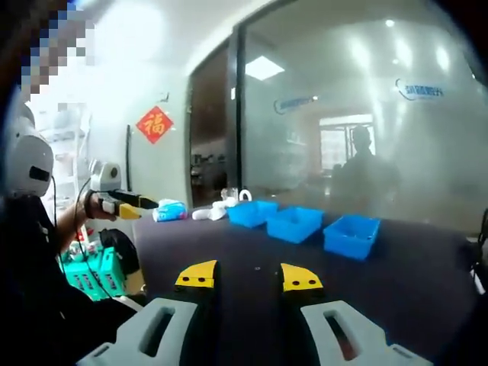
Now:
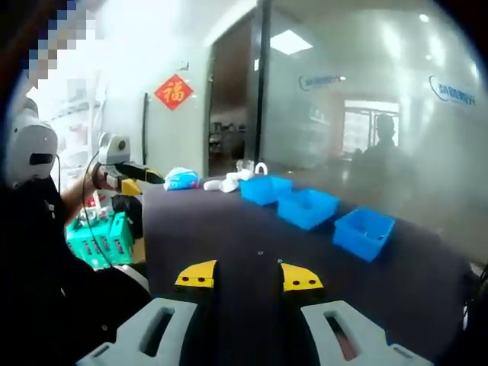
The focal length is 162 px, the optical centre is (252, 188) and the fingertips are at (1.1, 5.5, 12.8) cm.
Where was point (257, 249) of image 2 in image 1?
[253, 265]
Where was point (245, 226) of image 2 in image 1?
[238, 247]
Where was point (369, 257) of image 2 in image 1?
[361, 256]
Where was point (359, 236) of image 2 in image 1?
[349, 239]
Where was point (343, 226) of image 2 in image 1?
[332, 232]
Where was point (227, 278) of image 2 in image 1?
[227, 289]
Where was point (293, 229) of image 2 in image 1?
[283, 244]
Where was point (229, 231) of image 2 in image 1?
[223, 253]
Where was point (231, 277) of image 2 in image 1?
[230, 290]
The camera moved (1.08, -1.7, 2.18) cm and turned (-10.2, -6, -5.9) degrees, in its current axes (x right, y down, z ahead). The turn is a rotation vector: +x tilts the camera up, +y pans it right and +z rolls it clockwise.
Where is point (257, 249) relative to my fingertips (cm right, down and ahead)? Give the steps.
Same point in image 1: (253, 265)
Lens distortion: too large to triangulate
Depth ≈ 30.0 cm
Right of the camera ≈ 0.9 cm
Down from the camera ≈ 11.9 cm
Offset = (right, down, depth) - fingertips = (0.9, 11.9, 30.0) - (1.1, 5.5, 12.8) = (-0.2, 6.4, 17.2) cm
Would the fingertips close on that exact spot? no
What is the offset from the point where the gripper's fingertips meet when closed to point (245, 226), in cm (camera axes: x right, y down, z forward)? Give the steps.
Same point in image 1: (238, 247)
Lens distortion: too large to triangulate
Depth ≈ 37.9 cm
Right of the camera = (x - centre x) · depth / focal length = (245 - 252) · 37.9 / 162 = -1.6 cm
Down from the camera = (y - centre y) · depth / focal length = (226 - 188) · 37.9 / 162 = 8.9 cm
Offset = (right, down, depth) - fingertips = (-1.6, 8.9, 37.9) - (1.1, 5.5, 12.8) = (-2.7, 3.4, 25.1) cm
Would the fingertips close on that exact spot? no
